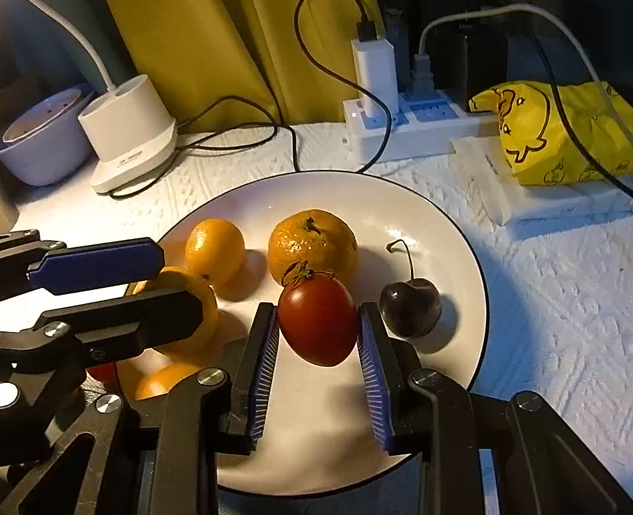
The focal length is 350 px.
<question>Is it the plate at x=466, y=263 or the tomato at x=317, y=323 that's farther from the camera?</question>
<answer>plate</answer>
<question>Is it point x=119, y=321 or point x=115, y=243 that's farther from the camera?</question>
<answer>point x=115, y=243</answer>
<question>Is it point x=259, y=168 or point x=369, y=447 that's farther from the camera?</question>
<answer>point x=259, y=168</answer>
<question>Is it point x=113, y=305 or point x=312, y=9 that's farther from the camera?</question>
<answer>point x=312, y=9</answer>
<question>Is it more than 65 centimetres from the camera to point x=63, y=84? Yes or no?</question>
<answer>no</answer>
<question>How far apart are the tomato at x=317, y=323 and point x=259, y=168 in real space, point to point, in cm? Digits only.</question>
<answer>19.9</answer>
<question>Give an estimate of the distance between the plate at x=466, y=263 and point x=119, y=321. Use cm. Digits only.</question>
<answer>14.0</answer>
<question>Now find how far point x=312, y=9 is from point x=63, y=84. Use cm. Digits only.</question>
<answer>37.9</answer>
